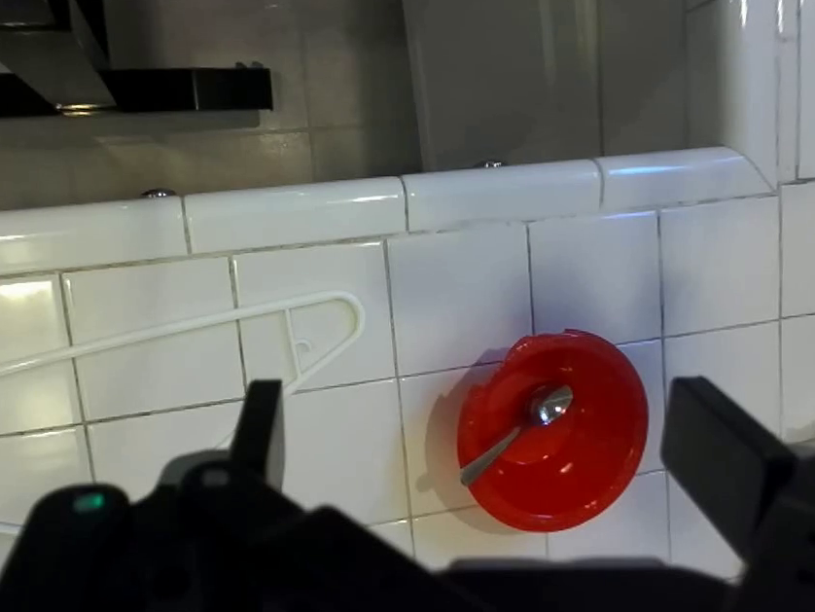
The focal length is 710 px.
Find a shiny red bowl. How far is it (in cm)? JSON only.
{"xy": [579, 479], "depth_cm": 53.9}
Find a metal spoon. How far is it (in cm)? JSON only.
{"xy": [550, 409], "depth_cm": 54.1}
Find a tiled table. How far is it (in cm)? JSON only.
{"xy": [467, 293], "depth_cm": 52.3}
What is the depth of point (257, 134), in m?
1.296
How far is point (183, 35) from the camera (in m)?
1.246
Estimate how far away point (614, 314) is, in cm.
55.0
